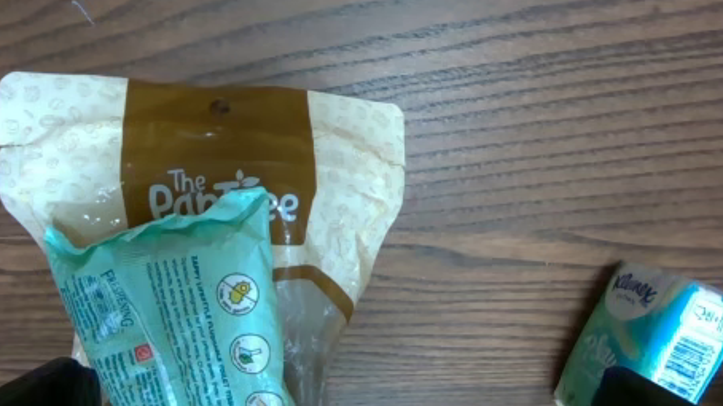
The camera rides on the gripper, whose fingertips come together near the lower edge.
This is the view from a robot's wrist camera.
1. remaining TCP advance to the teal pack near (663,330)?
about 3.3 inches
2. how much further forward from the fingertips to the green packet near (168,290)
about 2.4 inches
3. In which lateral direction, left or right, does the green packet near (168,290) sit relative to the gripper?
left
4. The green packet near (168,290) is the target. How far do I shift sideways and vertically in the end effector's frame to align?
left: 2.0 inches, down: 0.8 inches
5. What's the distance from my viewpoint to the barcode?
about 7.5 inches
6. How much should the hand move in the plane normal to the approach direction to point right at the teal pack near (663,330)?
right: 4.8 inches, down: 2.2 inches
